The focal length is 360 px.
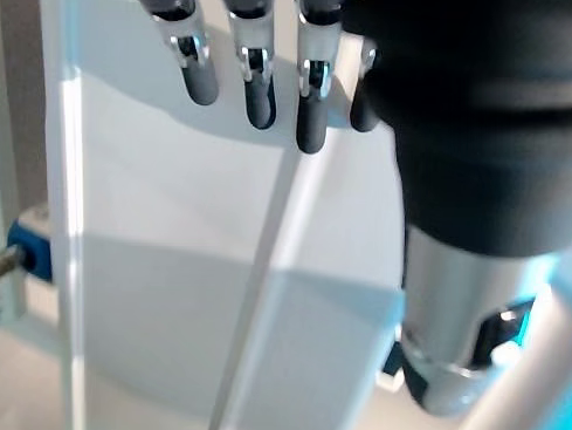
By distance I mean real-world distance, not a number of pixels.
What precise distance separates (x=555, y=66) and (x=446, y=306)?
4.5cm

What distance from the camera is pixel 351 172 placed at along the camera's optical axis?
0.597 feet

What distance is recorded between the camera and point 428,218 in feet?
0.217

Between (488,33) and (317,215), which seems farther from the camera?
(317,215)

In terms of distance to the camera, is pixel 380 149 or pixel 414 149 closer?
pixel 414 149

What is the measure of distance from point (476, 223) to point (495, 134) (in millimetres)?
16

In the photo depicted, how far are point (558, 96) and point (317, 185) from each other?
0.466ft

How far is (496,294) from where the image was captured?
0.218ft

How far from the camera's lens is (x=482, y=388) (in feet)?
0.267

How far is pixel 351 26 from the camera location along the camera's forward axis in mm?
63

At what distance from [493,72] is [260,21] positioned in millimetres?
108

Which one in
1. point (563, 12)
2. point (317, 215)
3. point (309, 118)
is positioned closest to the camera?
point (563, 12)

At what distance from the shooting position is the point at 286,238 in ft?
0.677

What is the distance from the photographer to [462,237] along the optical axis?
0.063 m

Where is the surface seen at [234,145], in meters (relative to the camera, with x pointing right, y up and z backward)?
(-0.027, 0.036, -0.196)

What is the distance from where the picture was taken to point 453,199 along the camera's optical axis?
0.199ft

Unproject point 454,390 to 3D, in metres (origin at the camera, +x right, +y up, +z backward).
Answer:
(0.039, -0.041, -0.083)
